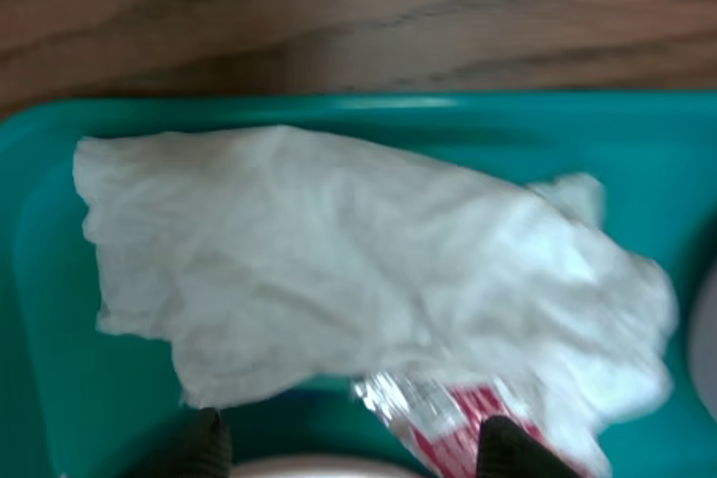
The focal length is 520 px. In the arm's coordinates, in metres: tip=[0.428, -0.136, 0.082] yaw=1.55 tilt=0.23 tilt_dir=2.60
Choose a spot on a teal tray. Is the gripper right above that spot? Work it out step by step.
Teal tray: pixel (701, 159)
Where the gripper would land: (331, 324)
Gap right in the picture ≈ 0.127 m
Gap up in the picture ≈ 0.043 m
Picture right, in the arm's axes = (cos(yaw), sin(yaw)) = (cos(1.55), sin(1.55)) = (0.021, 1.000)
Picture up, in the arm's axes = (-sin(yaw), cos(yaw)) = (-1.000, 0.021)
Move = gap right × picture right + gap up × picture up = 0.127 × (0.021, 1.000) + 0.043 × (-1.000, 0.021) = (-0.040, 0.128) m
Goal = tip + move = (0.428, -0.136) + (-0.040, 0.128) = (0.388, -0.008) m
Distance to move = √((-0.040)² + 0.128²) = 0.134 m
Lined up (within 0.02 m)? 0.134 ≥ 0.02, so no
